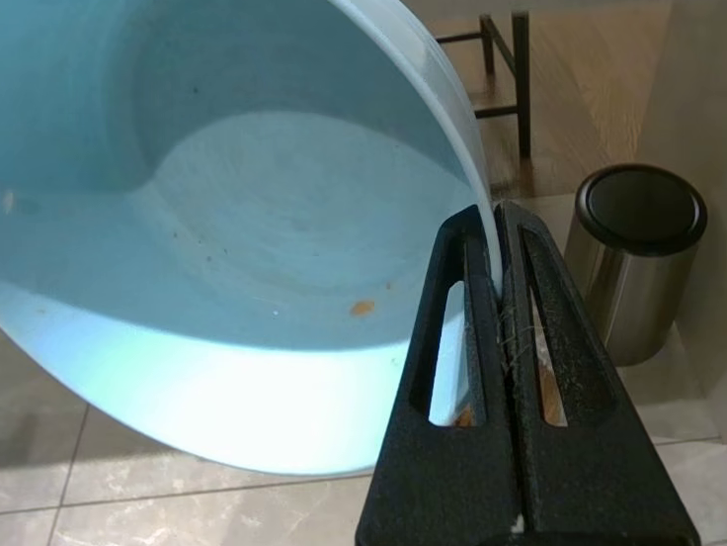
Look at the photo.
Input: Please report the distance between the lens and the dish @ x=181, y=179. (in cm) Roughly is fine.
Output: 18 centimetres or so.
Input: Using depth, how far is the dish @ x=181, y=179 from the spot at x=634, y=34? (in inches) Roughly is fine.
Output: About 79 inches.
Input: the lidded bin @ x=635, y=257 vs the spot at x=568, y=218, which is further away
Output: My answer is the spot at x=568, y=218.
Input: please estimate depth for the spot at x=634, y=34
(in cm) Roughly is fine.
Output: The depth is 183 centimetres.
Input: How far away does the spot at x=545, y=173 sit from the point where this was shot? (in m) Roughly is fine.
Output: Around 1.49 metres.
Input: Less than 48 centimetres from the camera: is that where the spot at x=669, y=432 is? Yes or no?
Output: no
